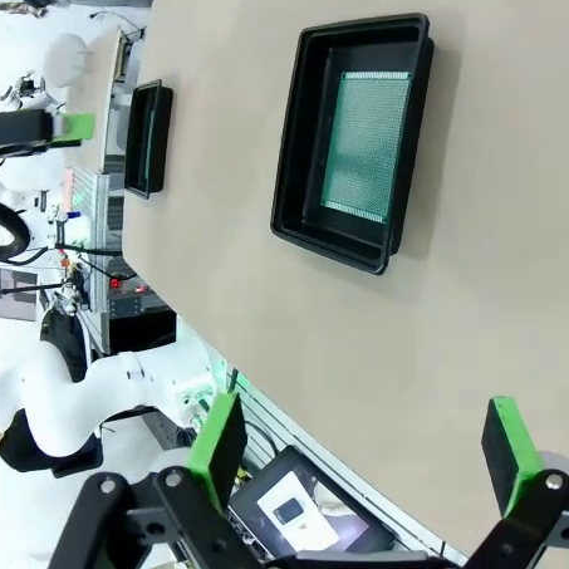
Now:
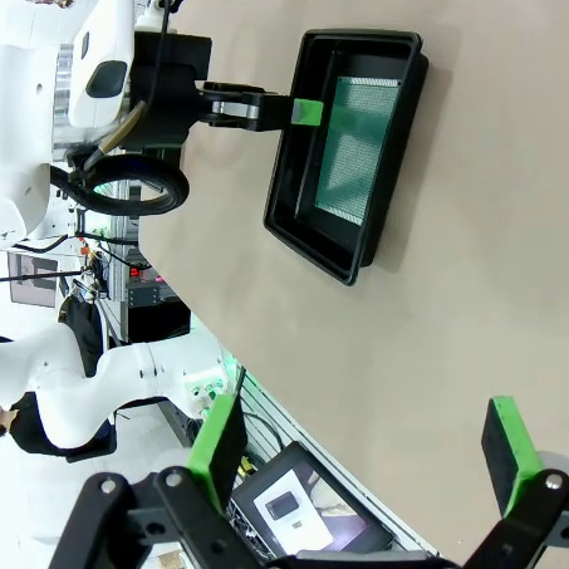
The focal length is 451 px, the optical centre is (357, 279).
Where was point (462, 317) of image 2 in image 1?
[467, 308]
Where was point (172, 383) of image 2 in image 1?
[162, 392]
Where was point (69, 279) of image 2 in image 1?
[50, 292]
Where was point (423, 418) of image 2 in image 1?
[431, 412]
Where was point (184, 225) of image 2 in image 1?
[171, 231]
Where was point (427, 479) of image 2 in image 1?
[436, 472]
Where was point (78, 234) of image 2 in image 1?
[58, 246]
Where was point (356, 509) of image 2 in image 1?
[355, 510]
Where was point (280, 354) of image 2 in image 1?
[278, 357]
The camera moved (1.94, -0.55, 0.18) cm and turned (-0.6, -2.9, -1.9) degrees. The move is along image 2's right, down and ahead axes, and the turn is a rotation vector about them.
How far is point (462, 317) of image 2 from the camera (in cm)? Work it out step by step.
Match in image 1: (467, 308)
Lens distortion: small
Corrected for the turn = (467, 308) rotated by (0.6, 2.9, 1.9) degrees = (490, 308)
Disparity in x = 490 - 462 = 28 px
Pixels from centre = 490 - 357 = 133 px
Depth = (focal length * move right - pixels from centre * move ahead) / disparity = (451 * 1.94 - 133 * 0.18) / 28 = (874.94 - 23.94) / 28 = 851 / 28 = 30.4 cm
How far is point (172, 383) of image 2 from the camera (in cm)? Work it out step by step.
Match in image 1: (162, 392)
Lens distortion: too large to triangulate
Depth by eye ~ 82.6 cm
